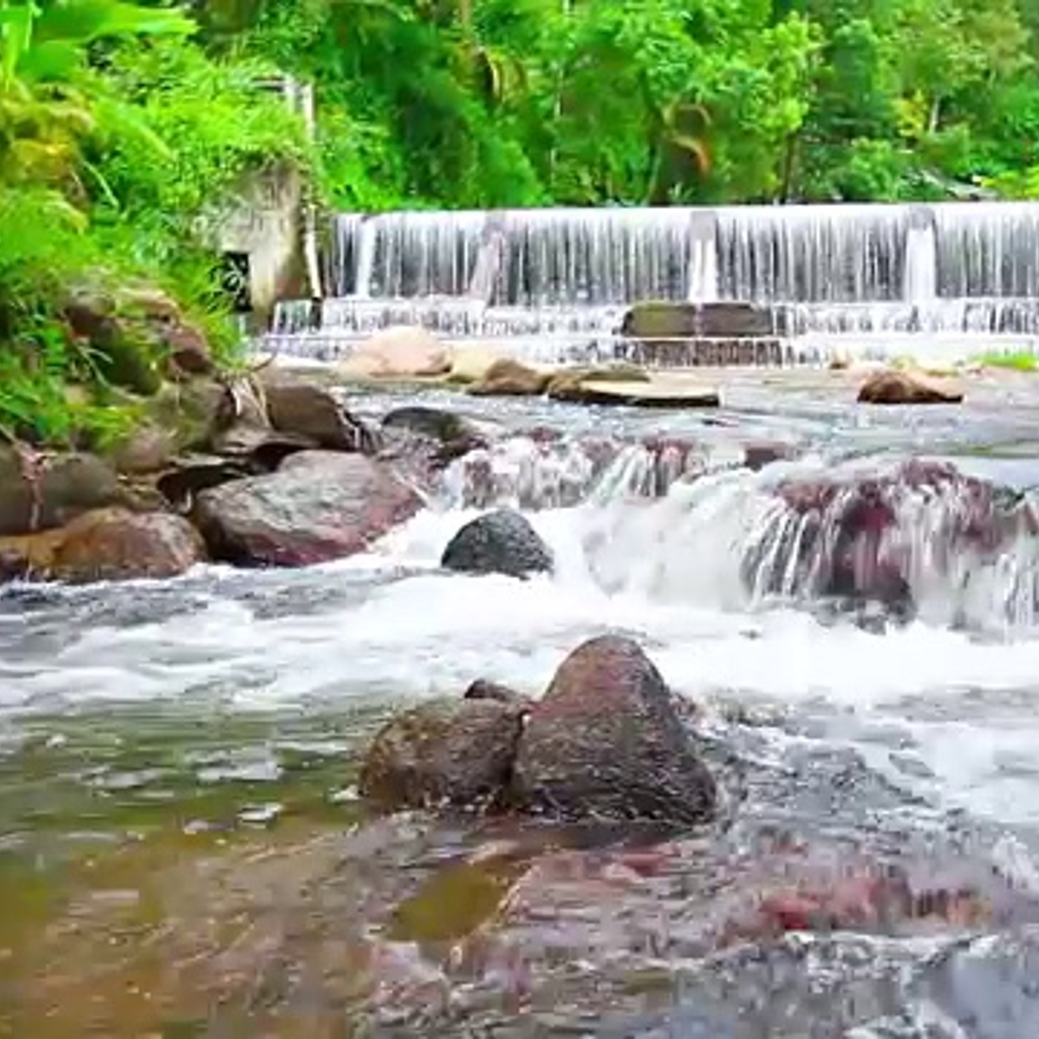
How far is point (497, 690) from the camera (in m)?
4.895
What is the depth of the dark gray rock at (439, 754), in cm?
448.4
